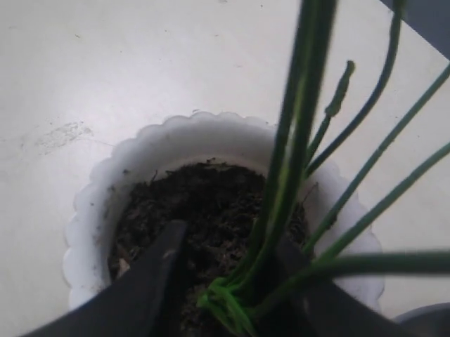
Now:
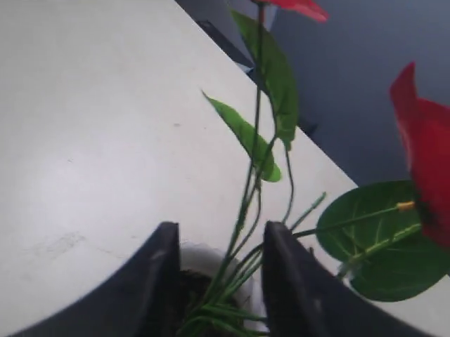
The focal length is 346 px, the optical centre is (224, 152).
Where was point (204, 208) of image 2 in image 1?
[280, 72]
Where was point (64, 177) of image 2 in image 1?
[79, 18]
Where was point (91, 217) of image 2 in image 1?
[116, 72]
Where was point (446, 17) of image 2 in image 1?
out of view
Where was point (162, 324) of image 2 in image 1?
on the gripper
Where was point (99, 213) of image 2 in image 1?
[128, 67]
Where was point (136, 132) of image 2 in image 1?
out of view
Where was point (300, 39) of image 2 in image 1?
out of view
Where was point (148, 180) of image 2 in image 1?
[197, 30]
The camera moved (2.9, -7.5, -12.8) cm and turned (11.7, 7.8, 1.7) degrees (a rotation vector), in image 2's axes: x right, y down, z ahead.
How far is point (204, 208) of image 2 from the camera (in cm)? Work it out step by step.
In image 1: (280, 72)
Lens distortion: small
Without the rotation = (280, 72) rotated by (-11.7, -7.8, -1.7) degrees = (230, 144)
Parallax in y = 144 - 208 = -64 px
Pixels from centre = 144 - 152 = -8 px
Depth = (focal length · move down - pixels from centre · move ahead) / parallax = (346 · (-7.5) - (-8) · (-12.8)) / (-64) = (-2595 - 102.4) / (-64) = -2697.4 / (-64) = 42.1 cm
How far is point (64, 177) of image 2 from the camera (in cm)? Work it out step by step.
In image 1: (79, 18)
Lens distortion: small
Without the rotation = (79, 18) rotated by (-11.7, -7.8, -1.7) degrees = (27, 93)
Parallax in y = 93 - 177 = -84 px
Pixels from centre = 93 - 152 = -59 px
Depth = (focal length · move down - pixels from centre · move ahead) / parallax = (346 · (-7.5) - (-59) · (-12.8)) / (-84) = (-2595 - 755.2) / (-84) = -3350.2 / (-84) = 39.9 cm
